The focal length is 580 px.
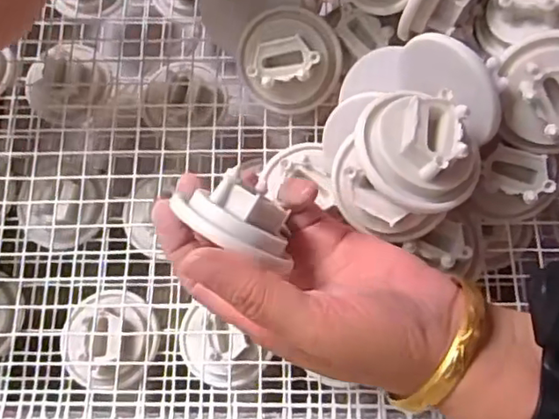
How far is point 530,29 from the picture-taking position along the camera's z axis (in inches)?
11.70

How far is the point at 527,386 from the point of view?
24.3cm

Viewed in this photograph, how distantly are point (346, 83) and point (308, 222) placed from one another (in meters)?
0.092

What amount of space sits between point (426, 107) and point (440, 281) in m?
0.083

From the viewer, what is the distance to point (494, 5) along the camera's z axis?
30.9 centimetres

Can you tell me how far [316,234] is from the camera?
0.979 ft

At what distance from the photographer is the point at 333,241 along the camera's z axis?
0.296 metres

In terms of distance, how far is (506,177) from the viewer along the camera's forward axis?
313 mm

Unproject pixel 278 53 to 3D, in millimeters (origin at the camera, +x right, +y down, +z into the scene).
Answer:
(0, -93, 337)

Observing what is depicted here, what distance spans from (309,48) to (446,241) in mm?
137

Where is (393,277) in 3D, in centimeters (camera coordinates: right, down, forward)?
(5.5, 3.2, 27.7)

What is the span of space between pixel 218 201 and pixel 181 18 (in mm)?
244

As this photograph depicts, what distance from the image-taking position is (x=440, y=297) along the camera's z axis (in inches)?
10.49

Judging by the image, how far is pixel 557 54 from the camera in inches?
11.00

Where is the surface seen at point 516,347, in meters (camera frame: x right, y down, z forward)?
(0.106, 0.061, 0.256)

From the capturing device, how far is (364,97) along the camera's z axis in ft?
0.991
